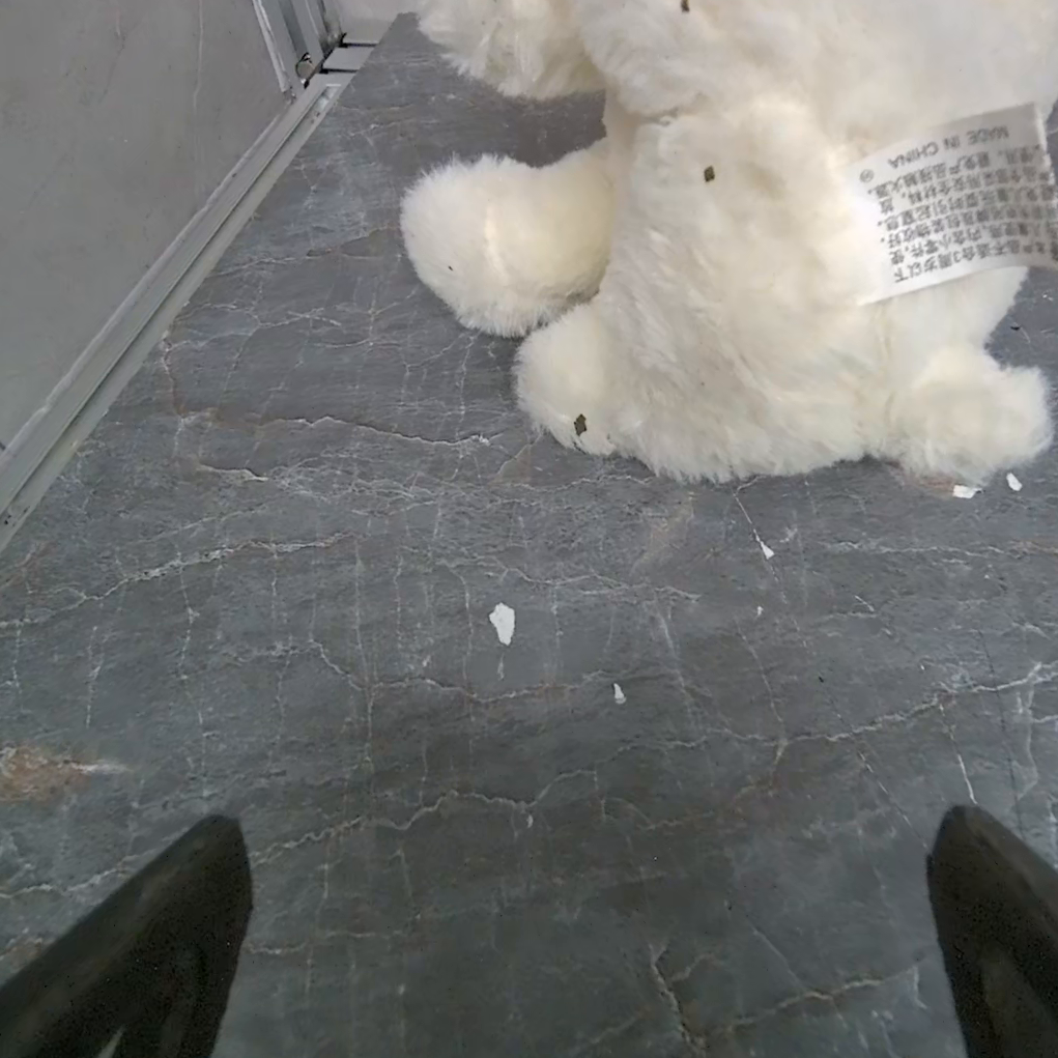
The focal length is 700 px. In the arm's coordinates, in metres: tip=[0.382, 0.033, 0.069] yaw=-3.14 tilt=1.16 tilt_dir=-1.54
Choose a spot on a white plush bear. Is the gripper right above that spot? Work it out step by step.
White plush bear: at (760, 201)
Spot straight below the gripper: (600, 939)
Gap right in the image ≈ 0.034 m
Gap up in the image ≈ 0.094 m
Image right, in the arm's axes = (cos(yaw), sin(yaw)) = (cos(-3.14), sin(-3.14)) = (-1.000, -0.002)
Image up, in the arm's axes = (-sin(yaw), cos(yaw)) = (0.002, -1.000)
Move = gap right × image right + gap up × image up = 0.034 × (-1.000, -0.002) + 0.094 × (0.002, -1.000) = (-0.034, -0.094) m
Goal = tip + move = (0.382, 0.033) + (-0.034, -0.094) = (0.348, -0.061) m
Length of the move = √((-0.034)² + (-0.094)²) = 0.100 m
Lined up (within 0.02 m)? 0.100 ≥ 0.02, so no
